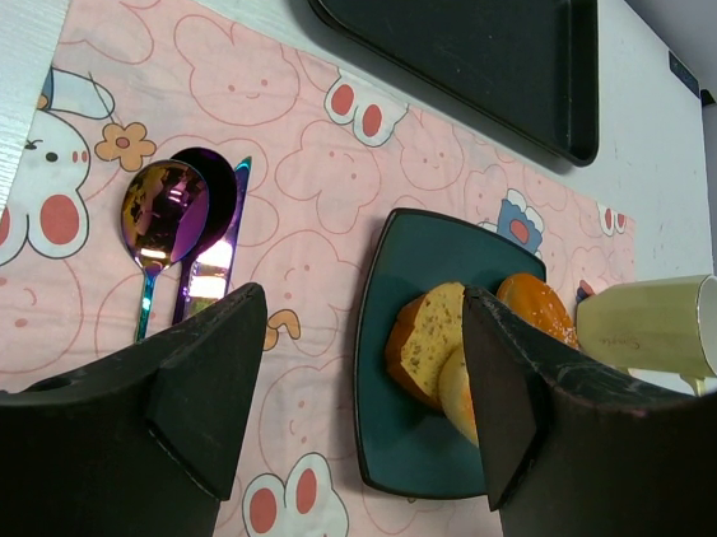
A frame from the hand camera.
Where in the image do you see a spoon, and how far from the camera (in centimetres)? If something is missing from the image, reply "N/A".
x=154, y=202, 22.4 centimetres
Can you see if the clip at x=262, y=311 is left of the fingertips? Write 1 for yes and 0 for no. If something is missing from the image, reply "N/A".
N/A
